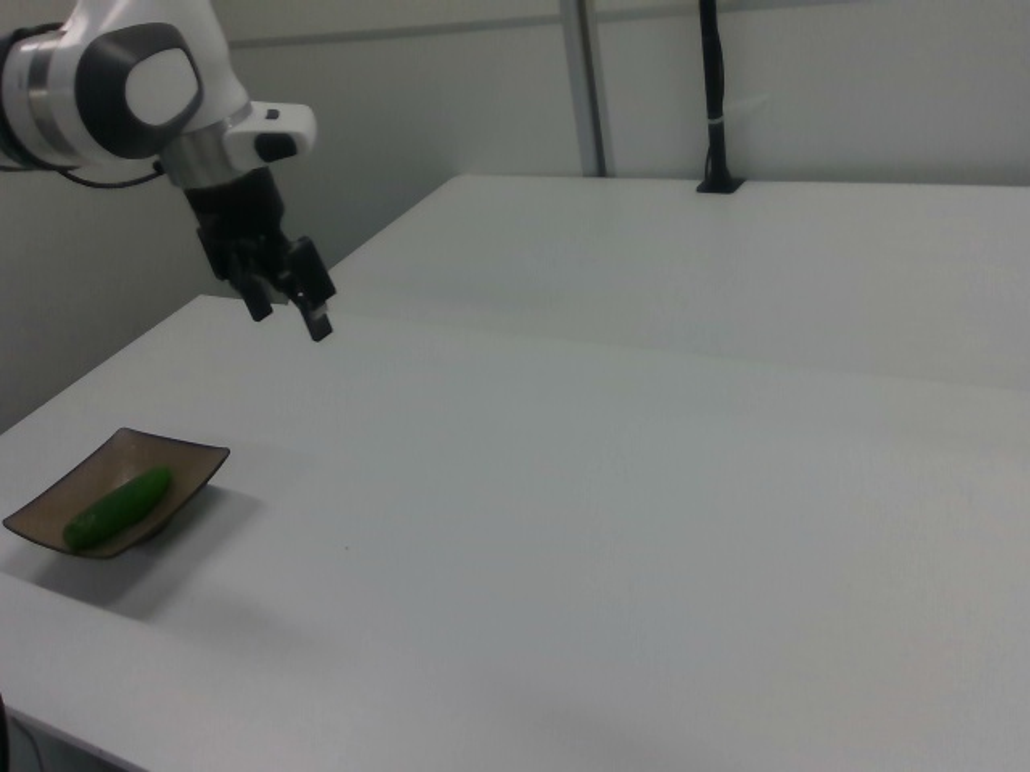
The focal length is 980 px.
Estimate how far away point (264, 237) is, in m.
0.852
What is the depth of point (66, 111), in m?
0.678
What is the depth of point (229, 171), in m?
0.804
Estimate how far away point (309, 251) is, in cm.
85.1
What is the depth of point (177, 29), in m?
0.736
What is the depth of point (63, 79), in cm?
67.2
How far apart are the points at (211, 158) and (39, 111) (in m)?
0.139
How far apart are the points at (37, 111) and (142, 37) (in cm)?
9.0
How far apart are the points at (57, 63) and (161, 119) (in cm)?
7.5
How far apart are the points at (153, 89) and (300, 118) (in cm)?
14.2
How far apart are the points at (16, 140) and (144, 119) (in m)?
0.101
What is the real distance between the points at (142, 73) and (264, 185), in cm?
16.5
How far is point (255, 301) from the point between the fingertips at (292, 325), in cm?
4.8
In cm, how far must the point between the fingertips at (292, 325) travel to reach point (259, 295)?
5.0
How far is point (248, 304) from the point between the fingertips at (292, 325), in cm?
5.0
